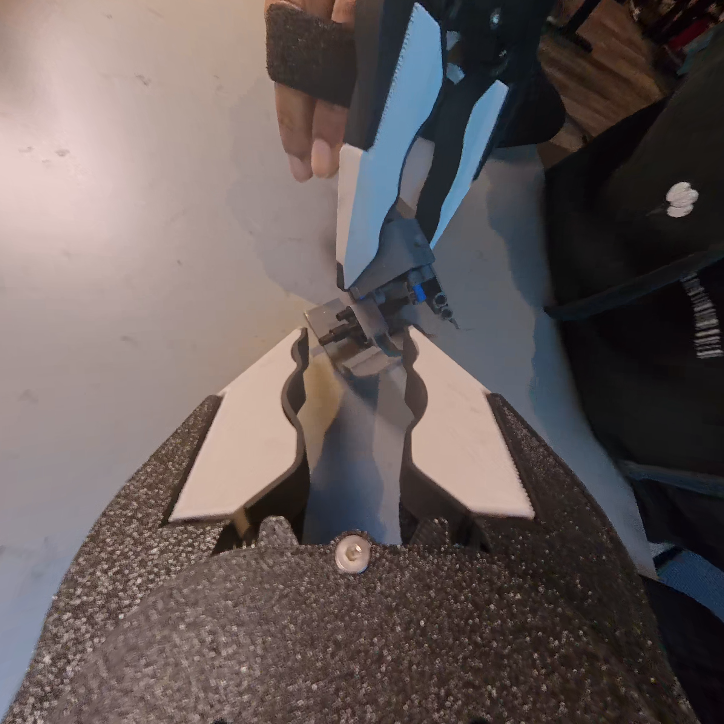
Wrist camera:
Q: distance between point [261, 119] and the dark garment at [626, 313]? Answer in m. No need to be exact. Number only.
0.28
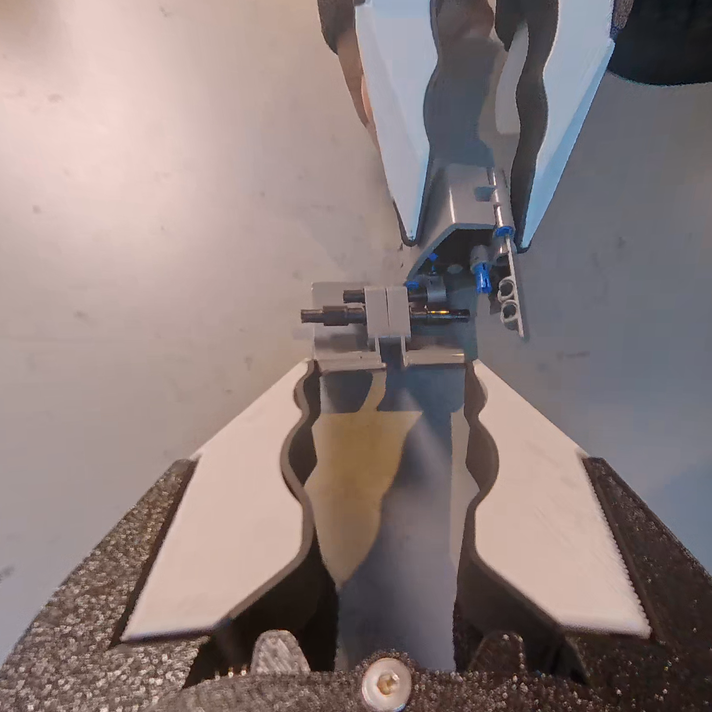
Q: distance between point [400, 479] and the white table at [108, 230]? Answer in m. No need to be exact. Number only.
0.15
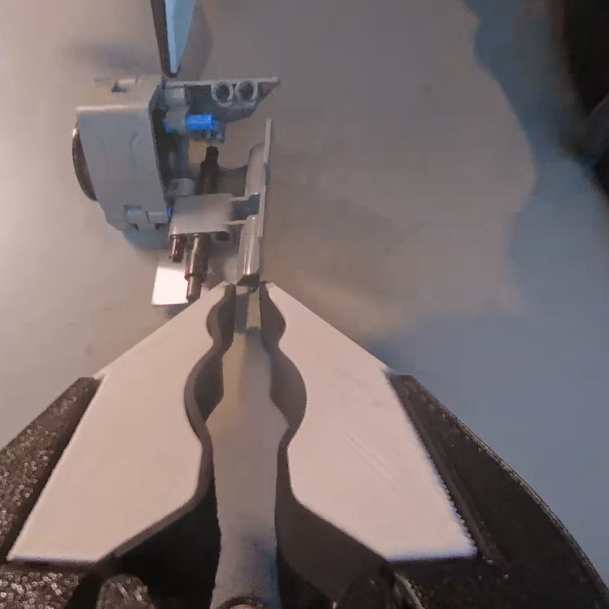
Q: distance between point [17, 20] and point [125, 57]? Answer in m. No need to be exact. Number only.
0.05
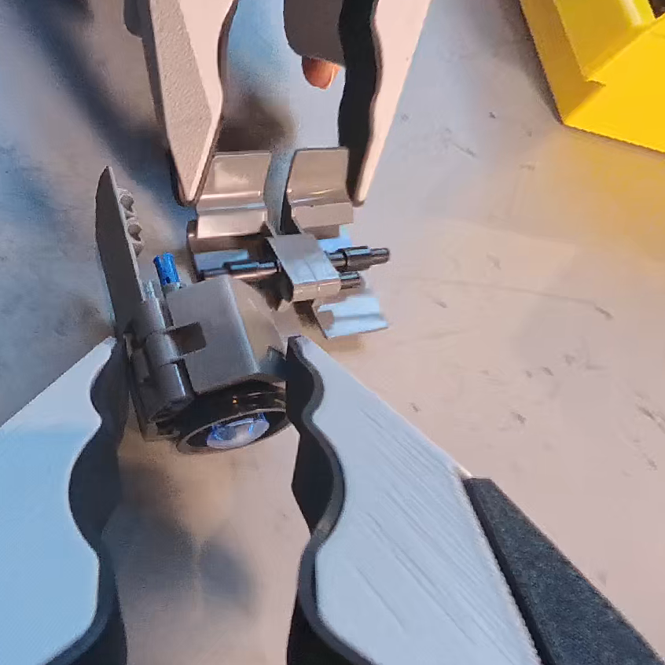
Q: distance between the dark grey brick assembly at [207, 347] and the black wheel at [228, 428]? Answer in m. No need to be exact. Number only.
0.02
